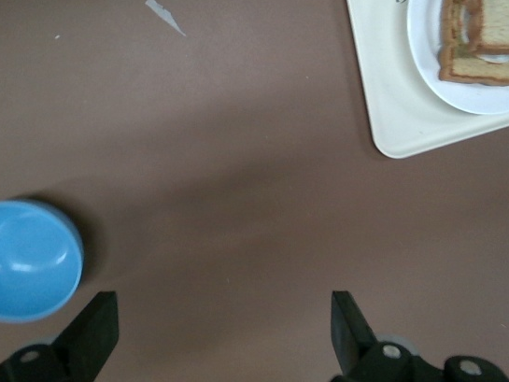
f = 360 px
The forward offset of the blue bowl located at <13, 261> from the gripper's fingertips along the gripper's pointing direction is 24.4 centimeters.
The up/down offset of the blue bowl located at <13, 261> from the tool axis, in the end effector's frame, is 7.5 centimeters down.
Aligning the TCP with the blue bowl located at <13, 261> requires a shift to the left.
